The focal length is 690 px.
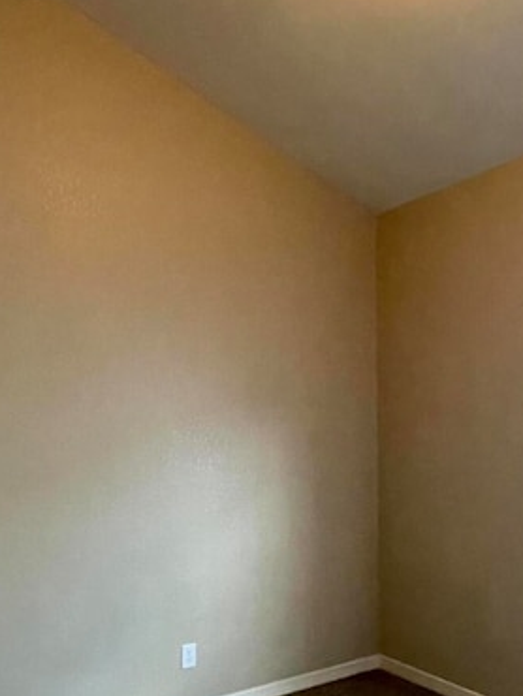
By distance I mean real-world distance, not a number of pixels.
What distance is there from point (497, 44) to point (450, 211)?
1030 millimetres

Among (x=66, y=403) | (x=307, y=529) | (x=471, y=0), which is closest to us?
(x=471, y=0)

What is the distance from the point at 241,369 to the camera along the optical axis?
3.67 metres

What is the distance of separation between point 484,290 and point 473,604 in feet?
5.30

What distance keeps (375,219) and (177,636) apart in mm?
2630

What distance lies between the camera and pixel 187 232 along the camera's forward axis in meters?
3.60

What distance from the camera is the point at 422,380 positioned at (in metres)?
3.82

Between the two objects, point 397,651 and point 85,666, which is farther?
point 397,651

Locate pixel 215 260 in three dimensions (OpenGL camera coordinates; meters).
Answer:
(-0.22, 0.41, -3.67)

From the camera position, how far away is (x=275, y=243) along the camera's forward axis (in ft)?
12.7

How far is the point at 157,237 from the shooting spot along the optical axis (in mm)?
3514

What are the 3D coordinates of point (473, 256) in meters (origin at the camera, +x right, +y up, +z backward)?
(1.09, 0.43, -3.58)

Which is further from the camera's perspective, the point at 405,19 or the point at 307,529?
the point at 307,529

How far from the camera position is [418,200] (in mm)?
3960

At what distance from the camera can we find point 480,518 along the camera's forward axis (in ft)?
11.1

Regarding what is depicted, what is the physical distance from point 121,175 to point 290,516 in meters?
1.91

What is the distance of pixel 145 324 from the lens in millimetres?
3428

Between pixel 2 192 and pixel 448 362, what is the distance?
2262mm

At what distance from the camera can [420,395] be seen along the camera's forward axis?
12.6 ft

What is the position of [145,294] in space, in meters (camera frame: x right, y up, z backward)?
(-0.54, 0.22, -3.45)

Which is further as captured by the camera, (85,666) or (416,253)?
(416,253)

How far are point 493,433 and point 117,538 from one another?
1909 mm

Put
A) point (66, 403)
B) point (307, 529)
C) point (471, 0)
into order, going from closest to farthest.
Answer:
1. point (471, 0)
2. point (66, 403)
3. point (307, 529)
